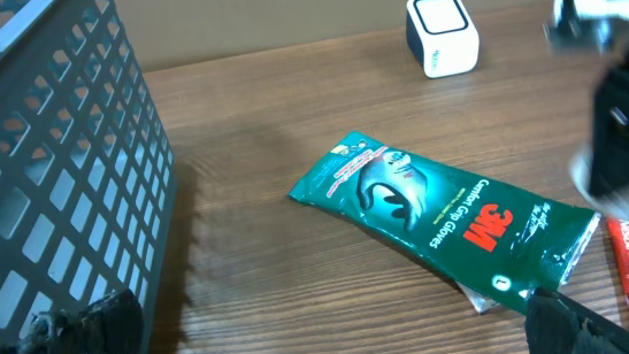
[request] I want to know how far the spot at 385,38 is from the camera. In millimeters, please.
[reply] Its depth is about 687 mm.
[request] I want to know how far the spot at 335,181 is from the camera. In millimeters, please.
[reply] Its depth is about 426 mm.
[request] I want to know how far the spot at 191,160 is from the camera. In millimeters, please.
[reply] Its depth is about 524 mm.
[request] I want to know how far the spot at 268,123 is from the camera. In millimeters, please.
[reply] Its depth is about 559 mm.
